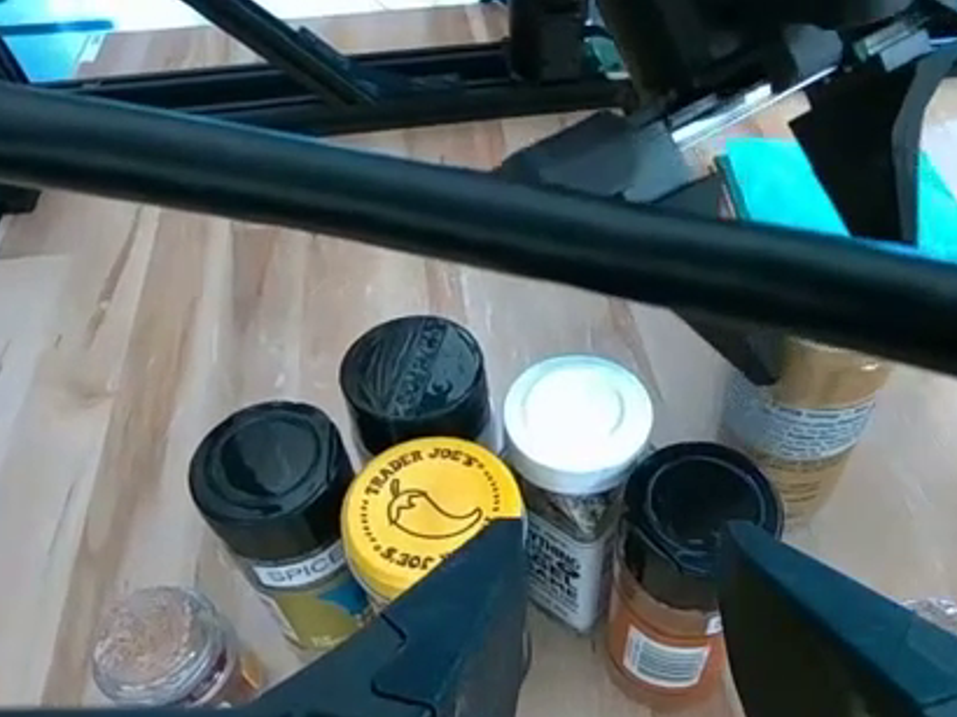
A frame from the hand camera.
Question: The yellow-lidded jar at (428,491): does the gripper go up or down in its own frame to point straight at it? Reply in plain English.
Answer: In gripper coordinates, pointing straight at the yellow-lidded jar at (428,491) requires the gripper to move down.

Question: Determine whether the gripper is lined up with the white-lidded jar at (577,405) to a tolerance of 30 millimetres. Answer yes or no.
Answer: Yes.

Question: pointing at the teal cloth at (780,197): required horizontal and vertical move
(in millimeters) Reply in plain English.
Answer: Go 122 millimetres to the right and 23 millimetres up.

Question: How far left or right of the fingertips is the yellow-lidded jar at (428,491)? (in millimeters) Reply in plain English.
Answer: I'd say 45 millimetres to the left.

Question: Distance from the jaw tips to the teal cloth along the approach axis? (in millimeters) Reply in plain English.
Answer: 365 millimetres ahead.

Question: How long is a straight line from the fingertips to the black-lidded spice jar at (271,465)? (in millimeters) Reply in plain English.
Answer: It's 140 millimetres.

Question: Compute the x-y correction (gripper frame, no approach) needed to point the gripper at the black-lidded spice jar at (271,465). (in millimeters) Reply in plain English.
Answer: The alignment correction needed for the black-lidded spice jar at (271,465) in the gripper frame is 91 millimetres to the left and 32 millimetres down.

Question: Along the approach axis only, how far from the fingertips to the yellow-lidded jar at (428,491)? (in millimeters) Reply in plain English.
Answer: Approximately 89 millimetres.

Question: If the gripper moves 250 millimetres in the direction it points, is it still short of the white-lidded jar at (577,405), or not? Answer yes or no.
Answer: No.

